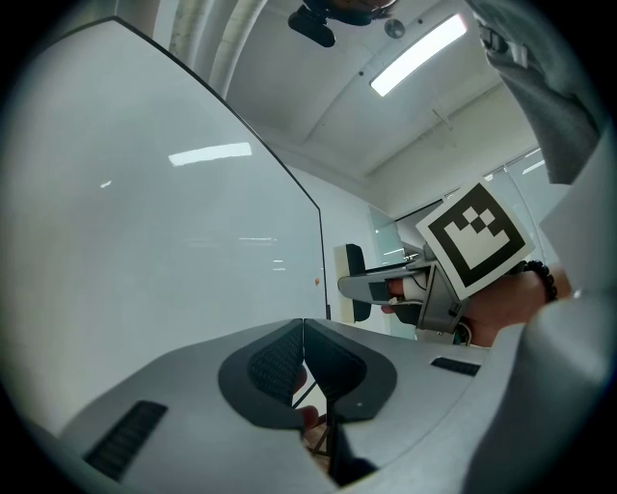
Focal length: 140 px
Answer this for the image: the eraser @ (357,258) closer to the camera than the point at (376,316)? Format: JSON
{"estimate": true}

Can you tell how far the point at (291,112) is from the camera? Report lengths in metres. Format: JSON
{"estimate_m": 1.480}

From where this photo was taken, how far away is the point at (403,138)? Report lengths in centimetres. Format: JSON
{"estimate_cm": 211.2}

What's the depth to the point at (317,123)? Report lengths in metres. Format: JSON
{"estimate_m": 1.841}

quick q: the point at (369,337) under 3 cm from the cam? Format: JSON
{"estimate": false}

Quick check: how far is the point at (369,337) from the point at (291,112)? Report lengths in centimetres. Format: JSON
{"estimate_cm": 229.4}

